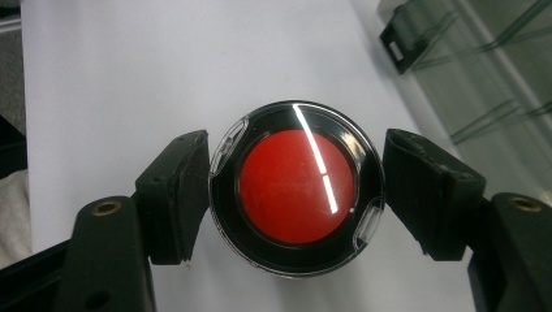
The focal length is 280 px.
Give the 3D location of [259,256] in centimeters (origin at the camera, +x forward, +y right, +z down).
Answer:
(8.4, -0.5, 3.0)

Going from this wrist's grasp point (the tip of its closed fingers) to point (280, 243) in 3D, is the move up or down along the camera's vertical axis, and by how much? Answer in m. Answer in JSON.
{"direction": "down", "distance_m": 0.020}

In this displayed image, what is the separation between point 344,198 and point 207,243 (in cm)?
7.1

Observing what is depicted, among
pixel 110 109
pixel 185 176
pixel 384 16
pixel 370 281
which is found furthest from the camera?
pixel 384 16

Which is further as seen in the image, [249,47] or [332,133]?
[249,47]

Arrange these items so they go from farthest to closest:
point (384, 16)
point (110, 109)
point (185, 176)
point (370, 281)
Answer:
point (384, 16), point (110, 109), point (370, 281), point (185, 176)

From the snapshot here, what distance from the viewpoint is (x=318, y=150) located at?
0.091 m

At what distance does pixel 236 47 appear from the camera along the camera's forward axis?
0.544 feet

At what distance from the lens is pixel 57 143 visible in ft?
0.460

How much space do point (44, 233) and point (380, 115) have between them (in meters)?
0.173

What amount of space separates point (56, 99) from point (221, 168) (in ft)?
0.394

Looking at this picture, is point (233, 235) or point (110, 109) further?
point (110, 109)

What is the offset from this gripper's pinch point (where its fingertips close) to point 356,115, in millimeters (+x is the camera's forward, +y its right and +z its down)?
(42, 35, -29)

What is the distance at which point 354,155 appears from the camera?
9.0 cm

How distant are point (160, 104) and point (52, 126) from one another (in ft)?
0.179

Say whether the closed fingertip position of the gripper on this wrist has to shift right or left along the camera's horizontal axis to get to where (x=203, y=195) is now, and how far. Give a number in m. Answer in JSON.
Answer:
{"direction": "left", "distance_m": 0.032}

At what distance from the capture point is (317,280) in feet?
0.409

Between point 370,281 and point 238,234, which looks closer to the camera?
point 238,234

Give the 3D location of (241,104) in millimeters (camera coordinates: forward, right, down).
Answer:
(153, -18, -28)

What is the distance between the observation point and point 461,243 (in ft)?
0.239

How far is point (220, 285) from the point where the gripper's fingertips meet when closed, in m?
0.060

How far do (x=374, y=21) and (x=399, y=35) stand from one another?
0.035m

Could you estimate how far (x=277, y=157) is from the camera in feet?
0.295

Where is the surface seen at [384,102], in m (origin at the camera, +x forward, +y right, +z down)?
(0.158, 0.061, -0.030)

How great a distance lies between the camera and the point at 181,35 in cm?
16.7

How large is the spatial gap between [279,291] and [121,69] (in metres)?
0.143

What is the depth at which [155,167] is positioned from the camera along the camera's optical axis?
0.075m
